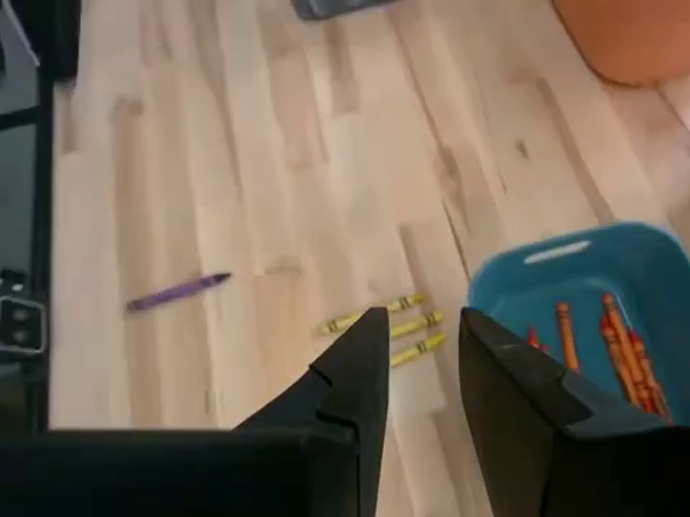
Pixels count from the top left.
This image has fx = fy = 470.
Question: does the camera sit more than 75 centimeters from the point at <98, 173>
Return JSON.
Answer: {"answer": false}

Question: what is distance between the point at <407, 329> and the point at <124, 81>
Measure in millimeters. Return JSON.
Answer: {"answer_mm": 408}

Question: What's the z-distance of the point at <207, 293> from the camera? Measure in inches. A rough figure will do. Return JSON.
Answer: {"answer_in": 16}

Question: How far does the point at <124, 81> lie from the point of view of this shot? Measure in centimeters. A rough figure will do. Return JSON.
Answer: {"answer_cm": 52}

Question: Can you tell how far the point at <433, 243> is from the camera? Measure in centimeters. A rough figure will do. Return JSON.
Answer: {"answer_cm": 40}

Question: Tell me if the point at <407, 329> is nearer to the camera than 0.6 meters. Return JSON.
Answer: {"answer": true}

